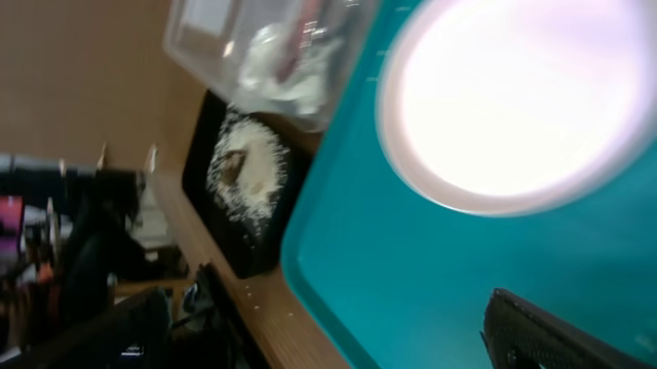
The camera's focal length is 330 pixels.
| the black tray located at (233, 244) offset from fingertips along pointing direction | 33.2 cm. |
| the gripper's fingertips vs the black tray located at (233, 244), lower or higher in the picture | Lower. |
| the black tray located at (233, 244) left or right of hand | Left. |
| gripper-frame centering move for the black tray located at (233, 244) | Left: 13.7 cm; down: 21.2 cm. |
